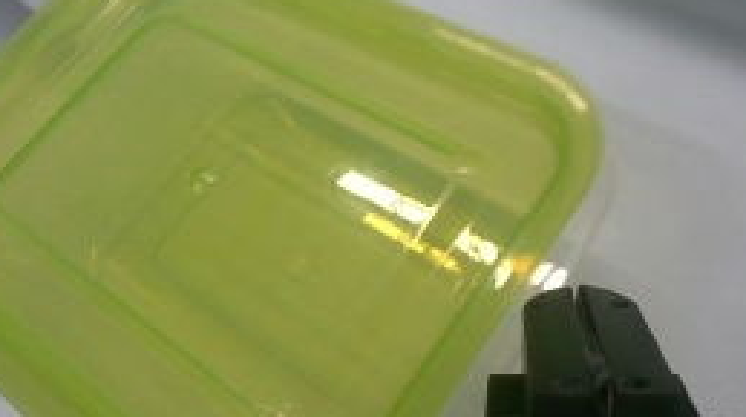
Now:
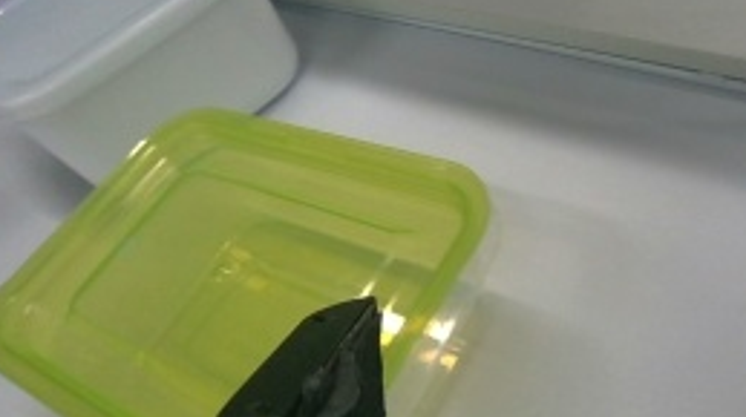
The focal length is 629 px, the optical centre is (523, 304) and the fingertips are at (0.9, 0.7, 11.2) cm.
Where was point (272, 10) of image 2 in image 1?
out of view
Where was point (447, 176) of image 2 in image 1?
[542, 88]
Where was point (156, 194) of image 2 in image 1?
[116, 40]
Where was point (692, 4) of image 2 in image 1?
out of view
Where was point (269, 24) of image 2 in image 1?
out of view
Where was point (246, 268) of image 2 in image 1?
[232, 157]
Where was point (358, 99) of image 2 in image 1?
out of view
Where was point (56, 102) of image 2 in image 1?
out of view
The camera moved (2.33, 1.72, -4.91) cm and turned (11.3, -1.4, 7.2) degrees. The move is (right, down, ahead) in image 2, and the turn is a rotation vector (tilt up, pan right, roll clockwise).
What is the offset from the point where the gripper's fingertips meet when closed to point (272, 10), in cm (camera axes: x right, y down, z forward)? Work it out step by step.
In image 1: out of view, so can't triangulate
Depth by eye ≈ 28.7 cm
Right of the camera ≈ -11.6 cm
Down from the camera ≈ -13.6 cm
From the fingertips = (right, down, depth) - fingertips = (-11.6, -13.6, 28.7) - (0.9, 0.7, 11.2) = (-12.5, -14.3, 17.5) cm
Between the fingers? no
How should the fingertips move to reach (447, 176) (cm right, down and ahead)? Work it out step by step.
In image 1: (542, 88)
Lens distortion: small
With the camera's turn undone = (542, 88) rotated by (-11.3, 1.4, -7.2) degrees = (538, 218)
Shift in x = 538 - 447 = 91 px
Pixels from centre = 538 - 523 = 15 px
Depth = (focal length × move right - pixels from centre × move ahead) / shift = (629 × 2.33 - 15 × (-4.91)) / 91 = (1465.57 - (-73.65)) / 91 = 1539.22 / 91 = 16.9 cm
Right of the camera = (x - centre x) × depth / focal length = (447 - 523) × 16.9 / 629 = -2.0 cm
Down from the camera = (y - centre y) × depth / focal length = (176 - 304) × 16.9 / 629 = -3.4 cm
From the fingertips = (right, down, depth) - fingertips = (-2.0, -3.4, 16.9) - (0.9, 0.7, 11.2) = (-2.9, -4.1, 5.7) cm
Between the fingers? no
